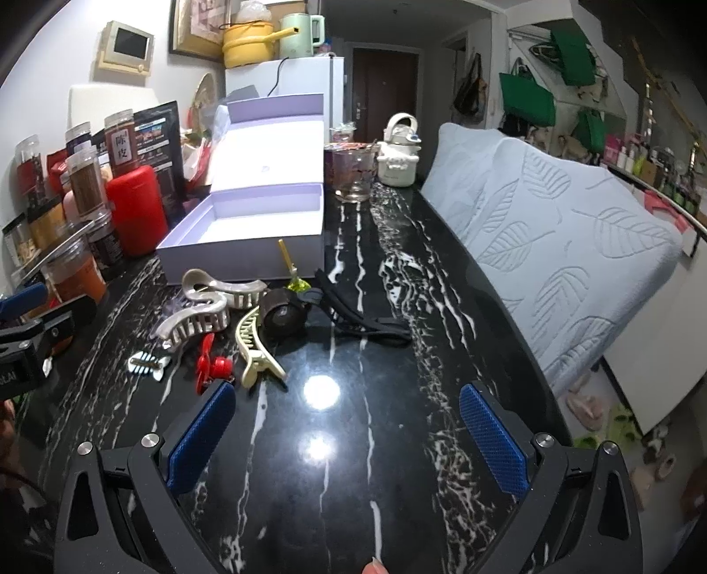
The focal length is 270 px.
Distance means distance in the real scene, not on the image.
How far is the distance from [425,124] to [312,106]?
3.37 m

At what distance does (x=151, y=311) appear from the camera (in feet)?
0.91

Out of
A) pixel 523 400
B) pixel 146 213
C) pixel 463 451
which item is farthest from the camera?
pixel 146 213

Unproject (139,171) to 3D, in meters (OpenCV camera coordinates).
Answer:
(-0.350, -0.218, 0.317)

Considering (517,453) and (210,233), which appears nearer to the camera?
(517,453)

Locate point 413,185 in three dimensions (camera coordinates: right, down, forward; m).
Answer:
(0.178, -0.317, 0.683)

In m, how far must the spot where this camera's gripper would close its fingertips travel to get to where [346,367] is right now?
0.10

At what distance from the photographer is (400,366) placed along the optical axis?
23.3 centimetres

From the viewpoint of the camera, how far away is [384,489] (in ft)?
0.49

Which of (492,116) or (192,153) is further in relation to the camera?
(492,116)

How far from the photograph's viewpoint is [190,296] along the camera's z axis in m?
0.24

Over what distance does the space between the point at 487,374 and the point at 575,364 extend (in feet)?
0.59

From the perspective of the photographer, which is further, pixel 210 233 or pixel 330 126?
pixel 330 126

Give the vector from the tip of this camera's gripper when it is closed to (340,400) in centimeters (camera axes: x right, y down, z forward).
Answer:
(-0.7, 4.2, 7.6)

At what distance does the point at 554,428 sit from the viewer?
0.559ft

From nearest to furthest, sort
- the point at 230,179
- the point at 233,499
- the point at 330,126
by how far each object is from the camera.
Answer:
the point at 233,499
the point at 230,179
the point at 330,126

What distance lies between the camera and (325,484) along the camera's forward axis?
152mm

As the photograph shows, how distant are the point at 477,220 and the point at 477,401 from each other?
0.51 metres

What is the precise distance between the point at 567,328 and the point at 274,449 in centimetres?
37.9

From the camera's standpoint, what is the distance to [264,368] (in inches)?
8.75

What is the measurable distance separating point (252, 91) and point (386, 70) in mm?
3435

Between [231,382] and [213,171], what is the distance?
461mm

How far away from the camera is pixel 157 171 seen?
40.1 cm

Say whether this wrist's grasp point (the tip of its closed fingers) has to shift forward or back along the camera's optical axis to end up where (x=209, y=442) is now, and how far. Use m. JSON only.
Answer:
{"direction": "back", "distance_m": 0.048}

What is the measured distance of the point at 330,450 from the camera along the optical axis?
0.17m

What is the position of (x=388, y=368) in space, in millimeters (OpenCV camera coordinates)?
(35, 58, 231)

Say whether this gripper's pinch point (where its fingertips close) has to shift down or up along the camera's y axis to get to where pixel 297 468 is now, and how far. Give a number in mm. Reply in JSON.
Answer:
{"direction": "down", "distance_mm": 79}
